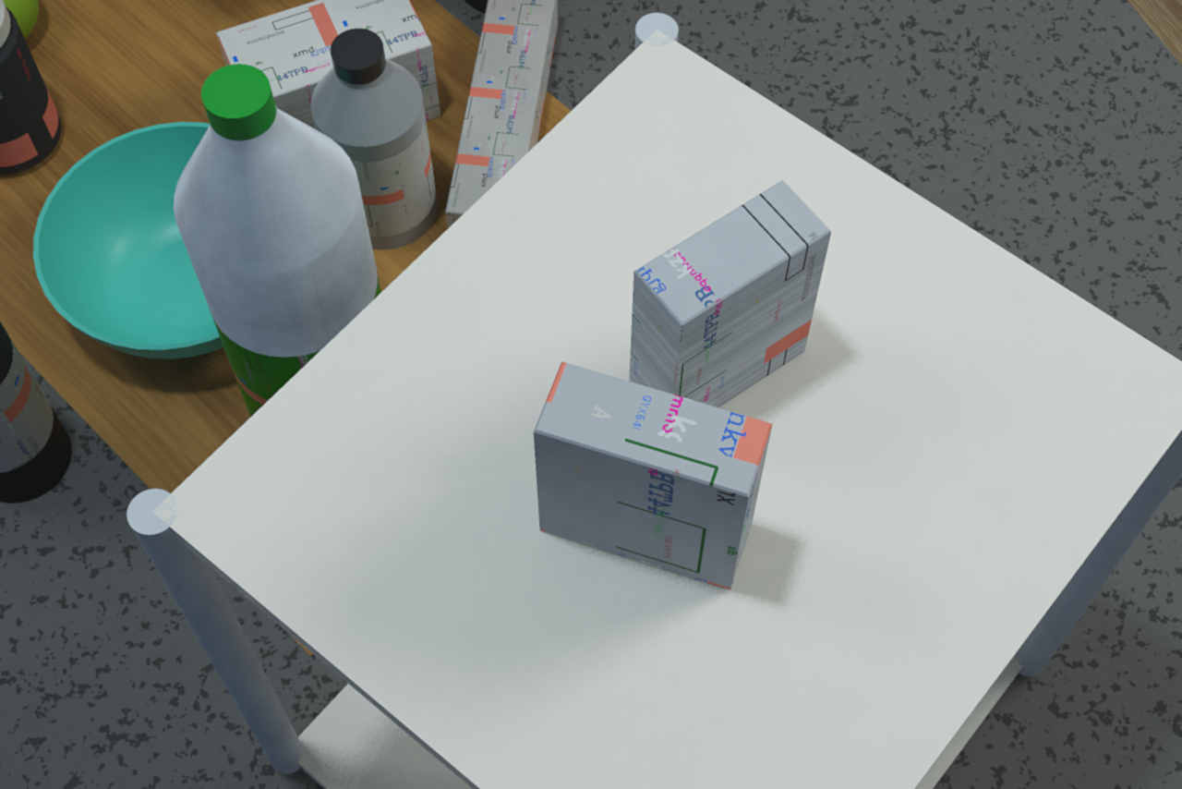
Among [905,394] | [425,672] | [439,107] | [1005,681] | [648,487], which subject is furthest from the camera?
[439,107]

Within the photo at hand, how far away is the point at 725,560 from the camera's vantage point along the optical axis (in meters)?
0.59

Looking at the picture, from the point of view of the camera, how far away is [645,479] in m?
0.55

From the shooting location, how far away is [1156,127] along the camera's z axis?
3.631 feet

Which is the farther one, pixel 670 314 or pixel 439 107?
pixel 439 107

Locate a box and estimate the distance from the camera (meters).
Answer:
(729, 300), 0.572 meters

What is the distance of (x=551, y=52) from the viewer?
44.37 inches

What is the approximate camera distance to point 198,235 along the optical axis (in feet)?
2.54

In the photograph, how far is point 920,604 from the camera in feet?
1.99

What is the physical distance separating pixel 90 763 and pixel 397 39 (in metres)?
0.47

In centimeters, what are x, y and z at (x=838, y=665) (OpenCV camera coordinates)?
(8.8, 9.6, 59.5)

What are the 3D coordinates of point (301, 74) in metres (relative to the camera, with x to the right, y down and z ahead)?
(-0.179, -0.198, 1.034)

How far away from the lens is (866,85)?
112.3cm

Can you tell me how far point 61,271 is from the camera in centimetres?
100.7

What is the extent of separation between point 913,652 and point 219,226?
14.64 inches

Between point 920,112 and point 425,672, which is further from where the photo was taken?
point 920,112

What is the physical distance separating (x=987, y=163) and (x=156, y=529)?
0.66m

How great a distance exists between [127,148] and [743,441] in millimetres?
614
